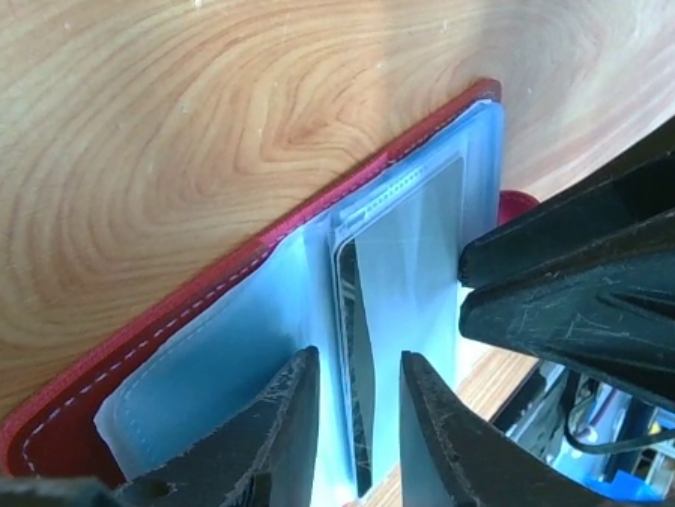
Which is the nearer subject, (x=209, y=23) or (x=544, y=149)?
(x=209, y=23)

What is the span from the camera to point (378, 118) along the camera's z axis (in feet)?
0.492

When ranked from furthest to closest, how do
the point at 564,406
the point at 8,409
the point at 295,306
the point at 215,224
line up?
the point at 564,406, the point at 295,306, the point at 215,224, the point at 8,409

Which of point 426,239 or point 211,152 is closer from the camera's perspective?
point 211,152

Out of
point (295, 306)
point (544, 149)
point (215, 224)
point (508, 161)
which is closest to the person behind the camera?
point (215, 224)

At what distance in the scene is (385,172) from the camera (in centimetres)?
15.3

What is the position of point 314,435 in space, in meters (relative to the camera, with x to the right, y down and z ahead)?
(-0.005, 0.040, 0.142)

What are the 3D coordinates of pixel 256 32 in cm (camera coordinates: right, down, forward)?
(-1.3, -3.7, 11.1)

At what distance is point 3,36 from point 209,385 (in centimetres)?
6.9

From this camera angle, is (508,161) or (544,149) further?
(544,149)

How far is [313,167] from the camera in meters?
0.135

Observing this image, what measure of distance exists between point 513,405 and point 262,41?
29.7 centimetres

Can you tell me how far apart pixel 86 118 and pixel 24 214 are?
0.015 m

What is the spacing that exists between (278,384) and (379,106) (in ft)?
0.223

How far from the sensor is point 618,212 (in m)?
0.173

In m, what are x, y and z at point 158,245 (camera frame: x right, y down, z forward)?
(-0.029, -0.001, 0.108)

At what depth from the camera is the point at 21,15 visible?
3.15 inches

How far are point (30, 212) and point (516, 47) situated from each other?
0.520ft

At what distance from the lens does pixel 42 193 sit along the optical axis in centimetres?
8.9

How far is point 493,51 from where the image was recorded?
188mm

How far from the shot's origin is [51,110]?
0.087m

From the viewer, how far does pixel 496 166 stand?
200 mm

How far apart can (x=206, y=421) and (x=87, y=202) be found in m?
0.051
